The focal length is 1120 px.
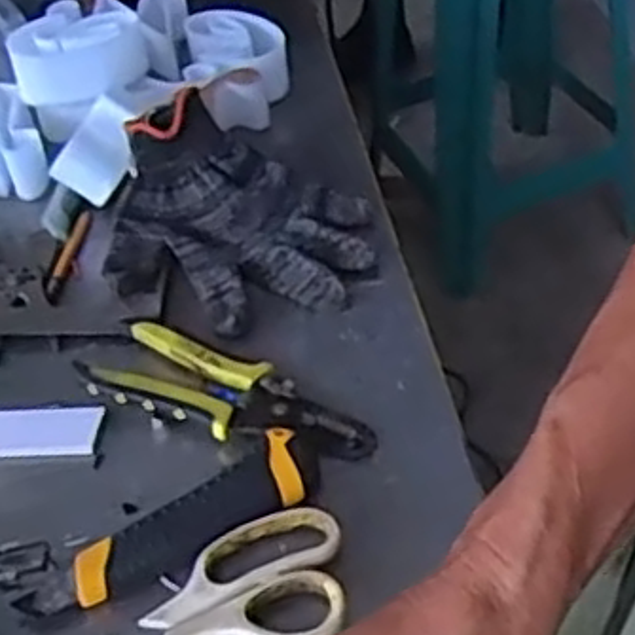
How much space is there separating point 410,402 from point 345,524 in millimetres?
97

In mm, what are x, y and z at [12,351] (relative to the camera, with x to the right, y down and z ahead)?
(-182, 20, 680)

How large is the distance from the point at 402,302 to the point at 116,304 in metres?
0.181

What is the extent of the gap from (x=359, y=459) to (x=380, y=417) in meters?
0.032

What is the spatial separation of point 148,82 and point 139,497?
35.3cm

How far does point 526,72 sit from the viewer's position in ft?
6.805

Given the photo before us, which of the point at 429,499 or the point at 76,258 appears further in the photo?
the point at 76,258

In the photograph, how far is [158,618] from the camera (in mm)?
532

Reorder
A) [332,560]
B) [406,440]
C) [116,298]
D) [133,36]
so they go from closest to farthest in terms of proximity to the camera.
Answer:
[332,560] < [406,440] < [116,298] < [133,36]

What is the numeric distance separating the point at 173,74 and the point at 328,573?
0.469 meters

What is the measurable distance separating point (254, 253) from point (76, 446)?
17.7 cm

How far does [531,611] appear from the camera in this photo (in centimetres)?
32.8

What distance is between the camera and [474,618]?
12.74 inches

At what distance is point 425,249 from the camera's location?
5.819ft

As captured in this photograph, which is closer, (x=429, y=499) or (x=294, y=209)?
(x=429, y=499)

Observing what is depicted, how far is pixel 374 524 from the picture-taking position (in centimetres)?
56.2

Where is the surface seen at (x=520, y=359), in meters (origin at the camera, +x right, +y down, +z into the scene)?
(0.315, 0.065, 1.735)

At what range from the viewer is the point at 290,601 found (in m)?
0.538

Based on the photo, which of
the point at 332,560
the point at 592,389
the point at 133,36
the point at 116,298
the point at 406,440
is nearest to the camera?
the point at 592,389

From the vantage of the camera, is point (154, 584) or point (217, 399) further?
point (217, 399)

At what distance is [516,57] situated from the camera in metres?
2.033

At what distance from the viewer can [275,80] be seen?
847mm

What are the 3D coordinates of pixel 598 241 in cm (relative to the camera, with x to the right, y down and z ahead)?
(46.2, -12.5, 183.3)
